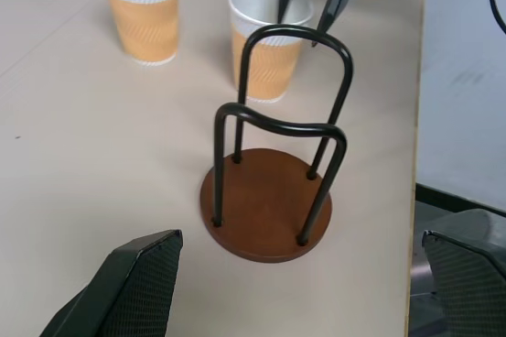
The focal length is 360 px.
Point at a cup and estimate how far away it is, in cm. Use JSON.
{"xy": [146, 16], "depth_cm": 32.7}
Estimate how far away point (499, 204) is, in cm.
91.6
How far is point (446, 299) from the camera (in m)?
0.093
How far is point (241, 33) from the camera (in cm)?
30.2
